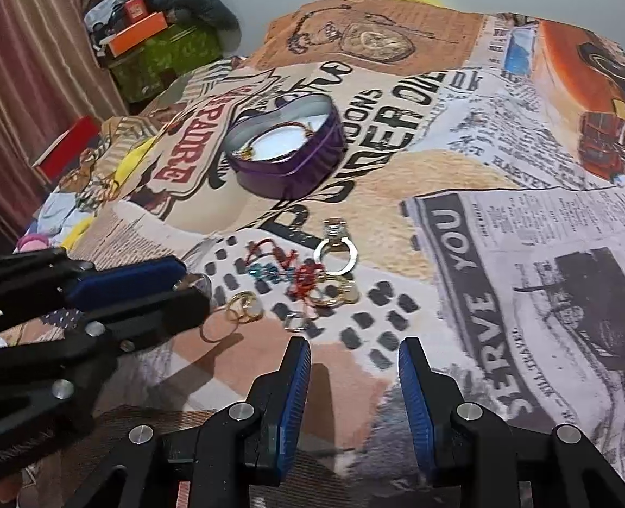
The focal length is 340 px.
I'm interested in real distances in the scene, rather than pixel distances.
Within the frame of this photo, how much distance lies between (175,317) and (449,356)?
4.48 inches

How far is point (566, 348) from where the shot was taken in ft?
0.415

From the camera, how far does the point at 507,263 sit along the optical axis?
164 millimetres

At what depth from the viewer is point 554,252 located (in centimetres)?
16.9

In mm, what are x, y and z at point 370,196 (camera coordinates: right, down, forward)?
(34, -34, 196)

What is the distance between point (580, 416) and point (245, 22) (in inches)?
73.05

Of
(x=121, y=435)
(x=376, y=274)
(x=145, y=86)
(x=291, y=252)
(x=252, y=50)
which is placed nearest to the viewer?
(x=121, y=435)

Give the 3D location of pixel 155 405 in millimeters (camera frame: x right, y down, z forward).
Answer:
(-72, 66, 128)

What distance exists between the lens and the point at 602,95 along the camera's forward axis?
1.067ft

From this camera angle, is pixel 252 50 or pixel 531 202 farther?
pixel 252 50

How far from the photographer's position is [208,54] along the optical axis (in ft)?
4.909

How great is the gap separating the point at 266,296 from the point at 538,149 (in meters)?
0.243

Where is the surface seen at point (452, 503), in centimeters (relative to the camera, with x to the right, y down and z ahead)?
(4.3, 8.1, 8.0)

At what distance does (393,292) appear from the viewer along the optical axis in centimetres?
15.4

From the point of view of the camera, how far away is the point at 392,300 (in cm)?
15.2

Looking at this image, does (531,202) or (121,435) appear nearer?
(121,435)

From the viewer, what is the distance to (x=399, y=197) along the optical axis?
0.633 ft

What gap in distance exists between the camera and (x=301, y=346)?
10.9cm

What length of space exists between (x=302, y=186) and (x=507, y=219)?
0.469ft

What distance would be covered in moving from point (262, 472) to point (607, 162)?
348mm

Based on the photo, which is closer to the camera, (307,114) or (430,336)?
(430,336)

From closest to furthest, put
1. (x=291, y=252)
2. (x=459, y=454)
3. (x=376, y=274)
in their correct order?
1. (x=459, y=454)
2. (x=376, y=274)
3. (x=291, y=252)

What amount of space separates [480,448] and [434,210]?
147 millimetres
